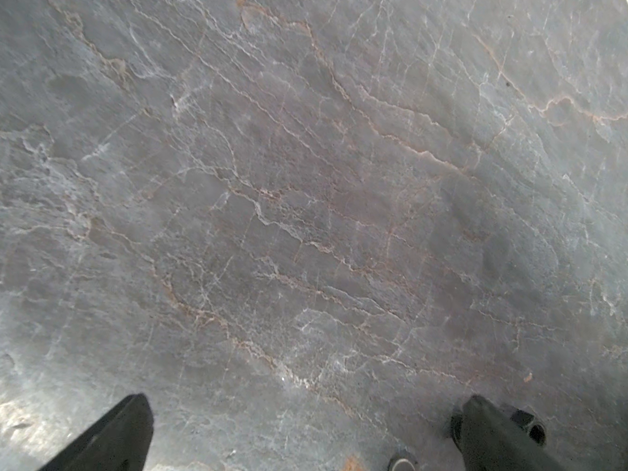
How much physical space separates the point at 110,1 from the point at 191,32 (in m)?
0.035

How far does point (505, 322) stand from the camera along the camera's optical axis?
21.7cm

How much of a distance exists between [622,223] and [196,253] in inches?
13.57

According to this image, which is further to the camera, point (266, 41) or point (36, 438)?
point (266, 41)

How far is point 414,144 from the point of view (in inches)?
7.81

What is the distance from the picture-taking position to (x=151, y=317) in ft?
0.442

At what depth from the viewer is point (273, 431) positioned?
5.97 inches

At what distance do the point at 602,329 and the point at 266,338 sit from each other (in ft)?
0.890

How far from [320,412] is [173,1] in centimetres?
20.3

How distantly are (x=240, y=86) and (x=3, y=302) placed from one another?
0.433ft

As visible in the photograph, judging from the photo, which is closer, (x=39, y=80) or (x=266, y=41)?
(x=39, y=80)

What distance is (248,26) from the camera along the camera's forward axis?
162 mm

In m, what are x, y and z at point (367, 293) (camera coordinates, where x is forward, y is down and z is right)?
(0.177, 0.030, 0.030)

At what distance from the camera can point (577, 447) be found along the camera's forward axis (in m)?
0.235

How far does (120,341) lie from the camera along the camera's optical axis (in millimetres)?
130

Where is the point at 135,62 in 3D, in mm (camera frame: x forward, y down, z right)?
(140, -74, -82)

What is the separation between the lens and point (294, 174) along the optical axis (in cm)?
16.6

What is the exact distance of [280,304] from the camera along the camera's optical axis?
15.8 cm

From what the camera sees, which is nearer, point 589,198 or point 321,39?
point 321,39

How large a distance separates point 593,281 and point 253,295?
271 millimetres

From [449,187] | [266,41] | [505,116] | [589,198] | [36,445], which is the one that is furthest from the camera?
[589,198]

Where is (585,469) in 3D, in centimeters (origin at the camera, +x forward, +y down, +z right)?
(23.6, 16.0, 19.7)

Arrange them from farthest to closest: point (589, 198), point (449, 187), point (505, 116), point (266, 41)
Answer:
point (589, 198), point (505, 116), point (449, 187), point (266, 41)
